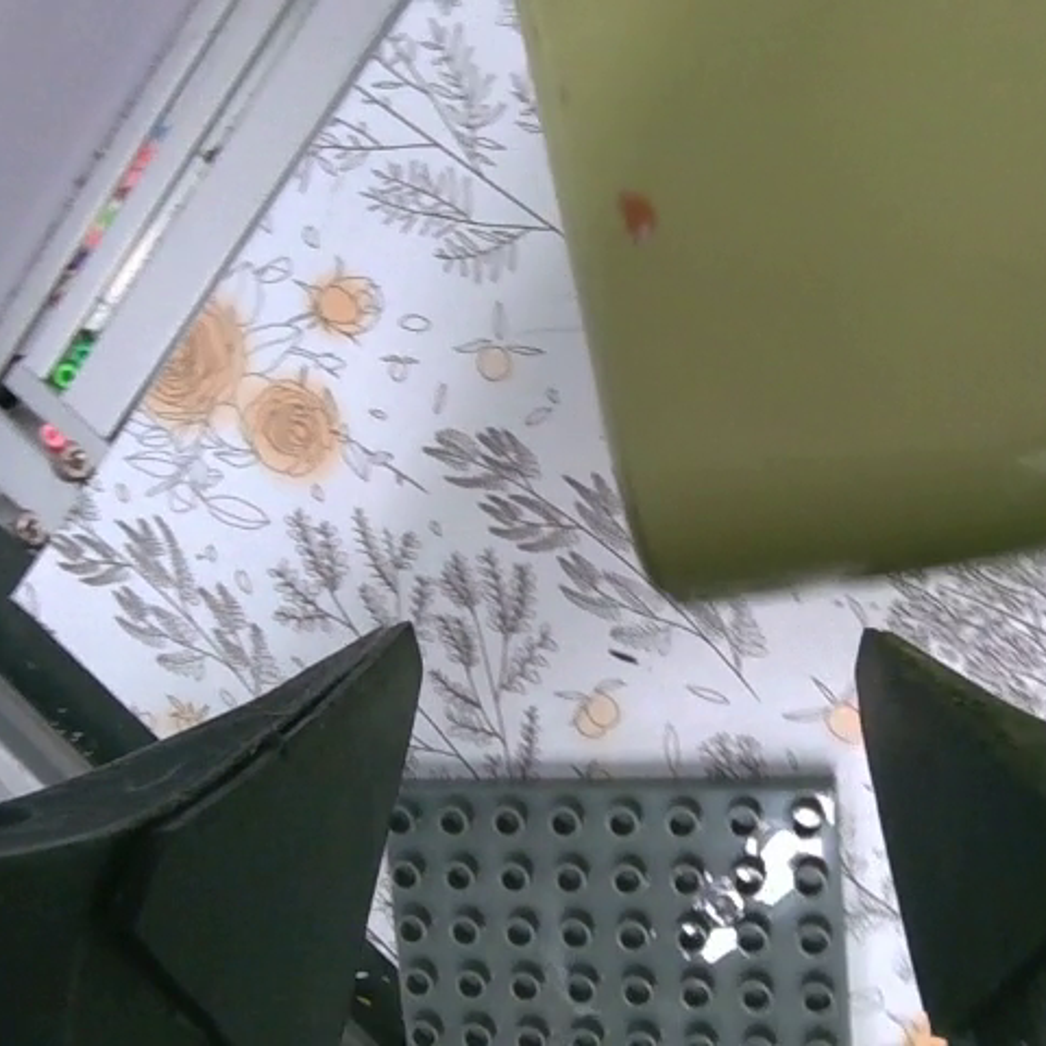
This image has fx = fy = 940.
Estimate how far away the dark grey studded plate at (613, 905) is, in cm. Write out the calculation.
Actual size ≈ 12.4 cm
Edge pixels: (396, 916), (842, 911)
Apparent size = √((842 - 396)² + (916 - 911)²) = 446 px
Depth = focal length × actual size / apparent size = 940 × 12.4 / 446 = 26.1 cm
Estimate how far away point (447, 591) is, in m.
0.264
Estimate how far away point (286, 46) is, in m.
0.273
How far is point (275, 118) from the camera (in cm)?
26.9
